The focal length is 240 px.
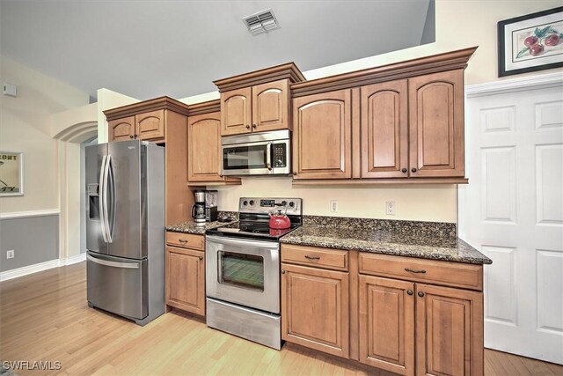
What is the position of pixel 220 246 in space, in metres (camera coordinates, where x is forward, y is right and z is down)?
(2.17, -0.56, 0.53)

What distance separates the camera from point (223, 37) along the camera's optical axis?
2.71m

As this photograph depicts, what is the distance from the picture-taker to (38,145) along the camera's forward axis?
12.8 ft

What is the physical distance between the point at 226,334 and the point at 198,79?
3492 millimetres

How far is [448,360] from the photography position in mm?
1456

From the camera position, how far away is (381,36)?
2689 millimetres

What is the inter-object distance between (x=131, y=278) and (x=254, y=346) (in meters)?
1.38

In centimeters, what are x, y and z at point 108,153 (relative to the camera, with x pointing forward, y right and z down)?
(247, -180, -36)

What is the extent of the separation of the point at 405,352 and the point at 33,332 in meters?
3.22

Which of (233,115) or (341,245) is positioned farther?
(233,115)

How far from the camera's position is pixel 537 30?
181 centimetres

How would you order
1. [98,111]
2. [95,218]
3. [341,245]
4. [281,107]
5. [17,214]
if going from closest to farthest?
[341,245] → [281,107] → [95,218] → [98,111] → [17,214]

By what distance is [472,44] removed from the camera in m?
1.98

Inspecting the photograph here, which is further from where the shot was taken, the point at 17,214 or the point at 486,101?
the point at 17,214

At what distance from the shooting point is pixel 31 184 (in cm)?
381

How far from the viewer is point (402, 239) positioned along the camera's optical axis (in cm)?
181

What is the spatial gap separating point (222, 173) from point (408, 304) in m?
1.96

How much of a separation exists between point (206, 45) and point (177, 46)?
1.21 feet

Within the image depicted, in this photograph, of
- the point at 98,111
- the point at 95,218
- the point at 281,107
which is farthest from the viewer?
the point at 98,111

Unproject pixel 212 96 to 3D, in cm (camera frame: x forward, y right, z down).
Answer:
(300, -87, -115)

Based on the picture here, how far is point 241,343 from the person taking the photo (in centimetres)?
206

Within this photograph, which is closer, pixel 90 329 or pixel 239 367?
pixel 239 367

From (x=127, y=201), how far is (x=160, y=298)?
1.06 meters
